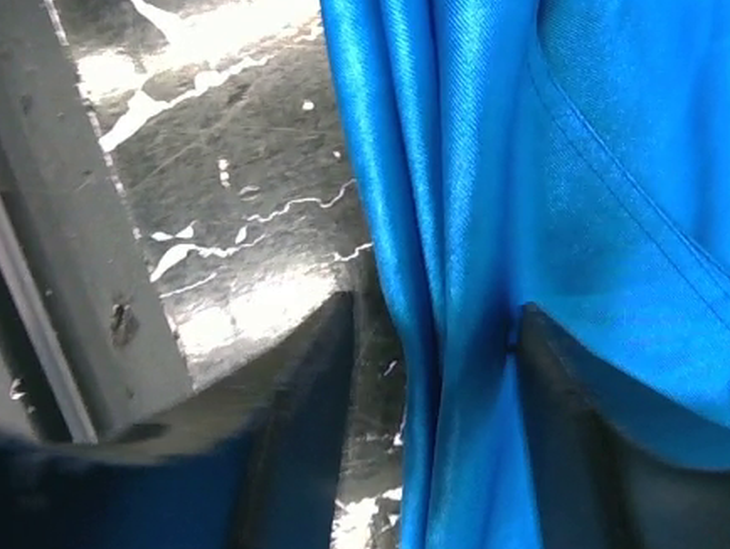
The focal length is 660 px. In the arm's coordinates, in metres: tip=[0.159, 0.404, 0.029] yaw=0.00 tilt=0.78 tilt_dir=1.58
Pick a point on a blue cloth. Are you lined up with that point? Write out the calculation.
Blue cloth: at (651, 81)
Going straight down, the gripper lands at: (427, 317)
Gap right in the picture ~ 0.052 m
Gap up in the picture ~ 0.054 m
Picture right, in the arm's axes = (cos(yaw), sin(yaw)) = (cos(0.00), sin(0.00)) = (1.000, 0.000)
Picture up, in the arm's axes = (-sin(yaw), cos(yaw)) = (0.000, 1.000)
Move = gap right * picture right + gap up * picture up = 0.052 * (1.000, 0.000) + 0.054 * (0.000, 1.000) = (0.052, 0.054) m
Goal = tip + move = (0.159, 0.404) + (0.052, 0.054) = (0.211, 0.458) m
Length of the move = sqrt(0.052**2 + 0.054**2) = 0.075 m
Lined up (within 0.02 m)? 0.075 >= 0.02, so no
